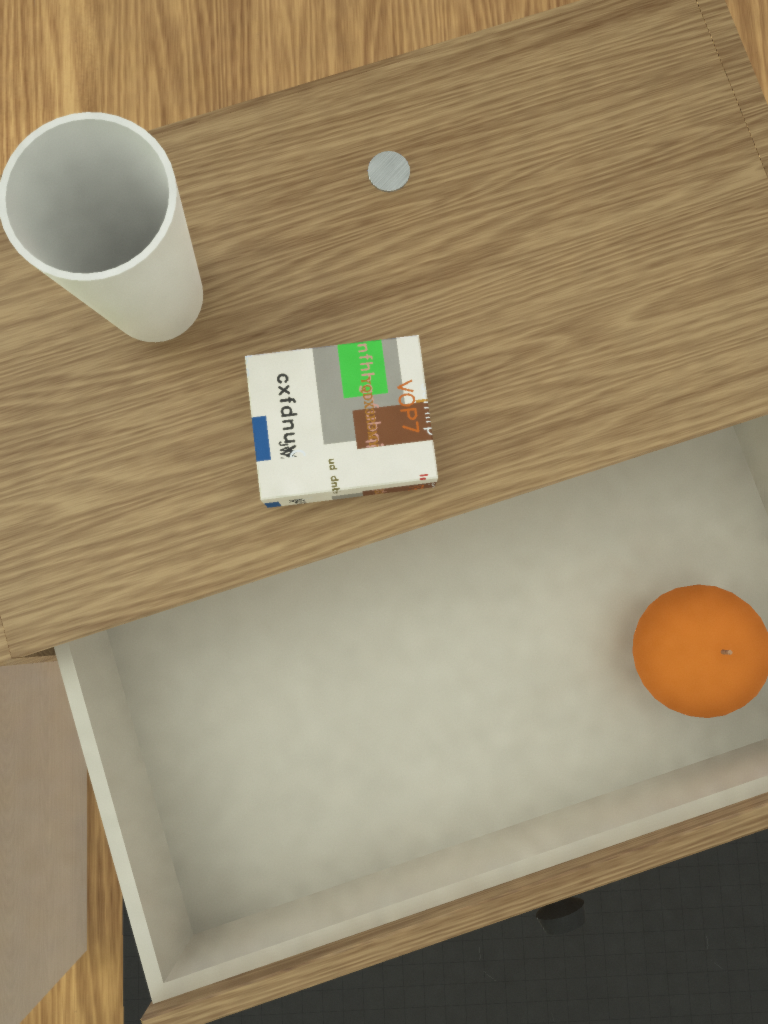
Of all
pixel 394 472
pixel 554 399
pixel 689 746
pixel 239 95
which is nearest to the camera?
pixel 394 472

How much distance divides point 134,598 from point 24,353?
142mm

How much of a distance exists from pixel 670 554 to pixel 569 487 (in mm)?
76

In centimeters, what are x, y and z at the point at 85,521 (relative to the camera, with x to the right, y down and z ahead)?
(-15.3, 0.5, 46.4)

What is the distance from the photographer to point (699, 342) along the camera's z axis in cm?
47.7

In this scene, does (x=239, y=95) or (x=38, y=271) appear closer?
(x=38, y=271)

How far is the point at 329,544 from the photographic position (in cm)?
46.3

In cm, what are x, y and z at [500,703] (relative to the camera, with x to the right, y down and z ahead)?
(7.2, 11.9, 56.1)

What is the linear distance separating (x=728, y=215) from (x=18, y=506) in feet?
1.327

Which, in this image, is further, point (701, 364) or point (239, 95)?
point (239, 95)

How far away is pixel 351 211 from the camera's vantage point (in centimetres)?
48.6

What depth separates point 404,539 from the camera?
574 mm

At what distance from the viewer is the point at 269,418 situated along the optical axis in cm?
44.1

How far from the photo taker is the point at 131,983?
3.224ft

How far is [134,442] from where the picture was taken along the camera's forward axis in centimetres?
46.9

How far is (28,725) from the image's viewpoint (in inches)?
54.46

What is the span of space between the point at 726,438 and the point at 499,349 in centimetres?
19.6
